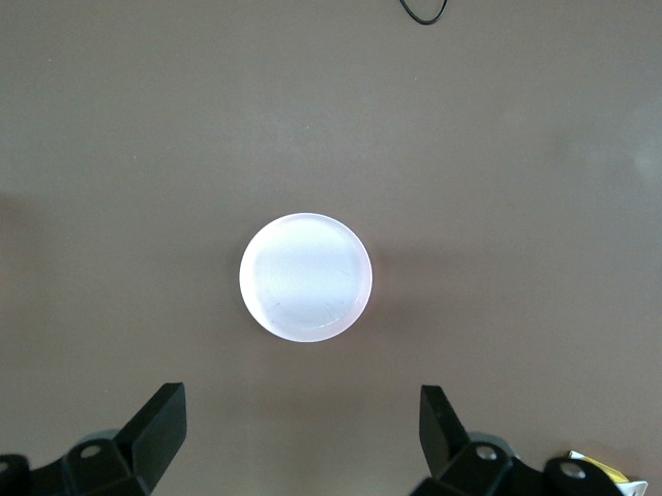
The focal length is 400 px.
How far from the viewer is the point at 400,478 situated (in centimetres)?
62.2

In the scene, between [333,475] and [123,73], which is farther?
[333,475]

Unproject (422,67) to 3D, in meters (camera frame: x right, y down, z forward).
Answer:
(0.120, -0.246, 0.537)

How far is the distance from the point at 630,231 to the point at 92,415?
2.757 feet

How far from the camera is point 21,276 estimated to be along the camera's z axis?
564 millimetres

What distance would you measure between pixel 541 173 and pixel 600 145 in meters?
0.09

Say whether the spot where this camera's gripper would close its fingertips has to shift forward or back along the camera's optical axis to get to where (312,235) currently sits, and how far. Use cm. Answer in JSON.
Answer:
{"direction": "forward", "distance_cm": 39.5}

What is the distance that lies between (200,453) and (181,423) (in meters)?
0.55

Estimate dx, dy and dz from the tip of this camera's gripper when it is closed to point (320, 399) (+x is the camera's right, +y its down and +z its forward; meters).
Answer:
(-0.010, 0.166, 0.437)

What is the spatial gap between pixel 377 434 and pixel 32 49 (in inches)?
28.42

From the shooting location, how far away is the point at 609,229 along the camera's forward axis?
575mm

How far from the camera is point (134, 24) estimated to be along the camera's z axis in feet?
1.71

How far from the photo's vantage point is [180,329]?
0.58 metres

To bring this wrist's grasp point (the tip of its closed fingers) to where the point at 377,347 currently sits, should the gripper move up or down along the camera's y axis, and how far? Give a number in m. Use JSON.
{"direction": "down", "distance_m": 0.085}

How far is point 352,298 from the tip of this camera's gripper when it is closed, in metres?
0.41

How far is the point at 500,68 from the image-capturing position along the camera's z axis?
539mm

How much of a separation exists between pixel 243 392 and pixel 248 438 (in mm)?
76

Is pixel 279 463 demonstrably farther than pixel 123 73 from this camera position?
Yes

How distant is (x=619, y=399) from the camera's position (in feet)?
2.00

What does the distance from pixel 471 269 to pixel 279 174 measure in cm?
30.5

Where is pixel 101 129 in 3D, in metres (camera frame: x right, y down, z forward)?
(-0.315, -0.163, 0.538)

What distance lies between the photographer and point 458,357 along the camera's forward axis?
0.60 m

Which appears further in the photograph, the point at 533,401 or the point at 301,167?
the point at 533,401

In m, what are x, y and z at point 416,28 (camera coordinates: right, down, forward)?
(0.110, -0.295, 0.529)

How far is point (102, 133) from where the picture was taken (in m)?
0.54
